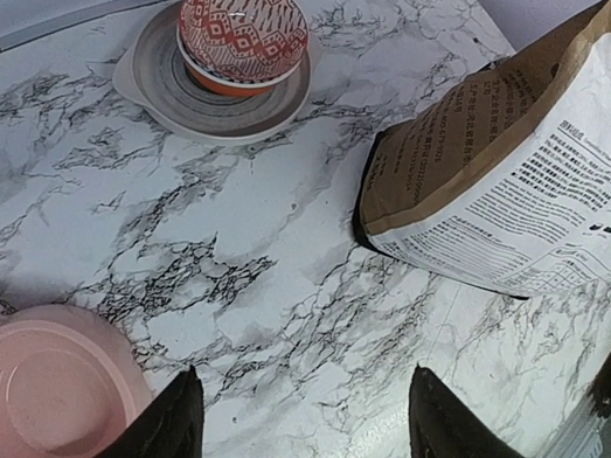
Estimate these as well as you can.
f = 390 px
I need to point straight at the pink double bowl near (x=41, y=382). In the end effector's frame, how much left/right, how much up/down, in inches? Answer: 8.1 inches left and 6.0 inches down
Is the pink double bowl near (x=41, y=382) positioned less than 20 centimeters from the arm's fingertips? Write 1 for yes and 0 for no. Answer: 0
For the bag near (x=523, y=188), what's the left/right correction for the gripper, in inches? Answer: 5.2 inches right
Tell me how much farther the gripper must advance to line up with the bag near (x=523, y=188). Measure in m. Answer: 0.131 meters
